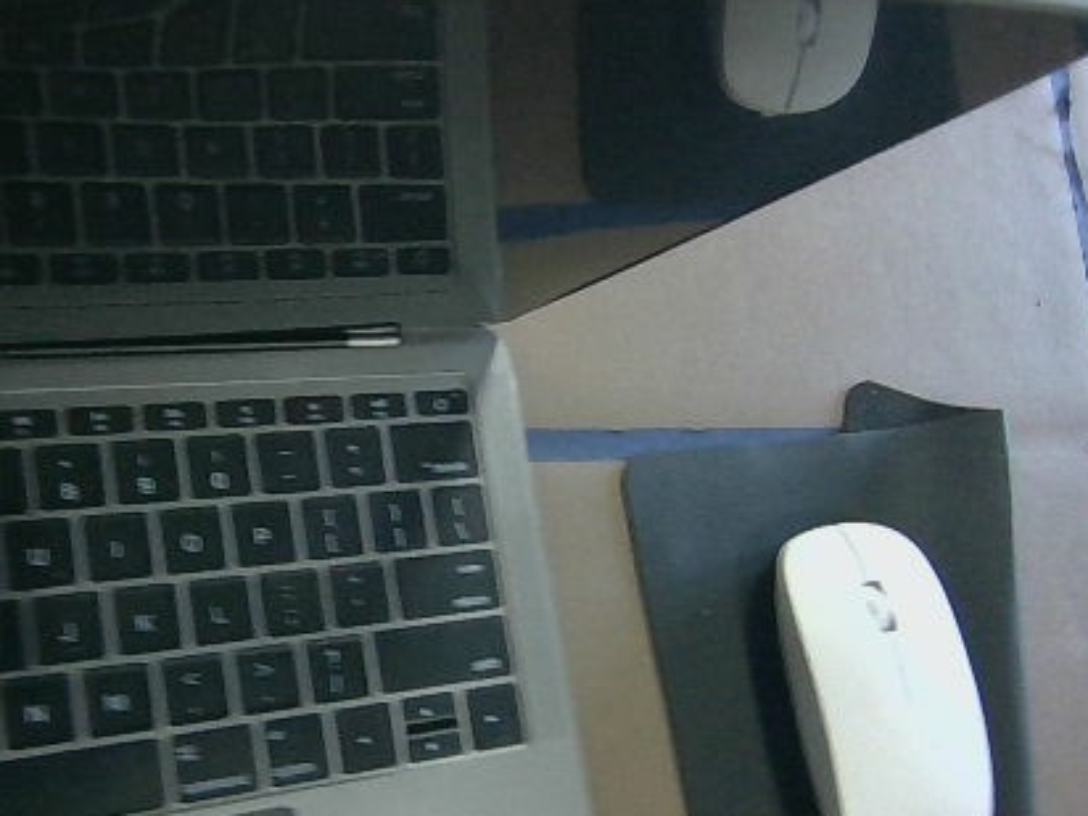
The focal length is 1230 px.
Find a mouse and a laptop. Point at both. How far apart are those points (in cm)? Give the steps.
Mouse: at (880, 672), depth ≈ 36.1 cm
Laptop: at (64, 698), depth ≈ 30.0 cm
Gap in the image plane ≈ 22.3 cm
Depth gap = 36.1 - 30.0 = 6.1 cm
Distance = √(gap in the image plane² + depth gap²) = √(22.3² + 6.1²) = 23.1 cm
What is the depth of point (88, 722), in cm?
30.1
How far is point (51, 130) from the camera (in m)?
0.182
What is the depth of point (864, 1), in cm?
16.1
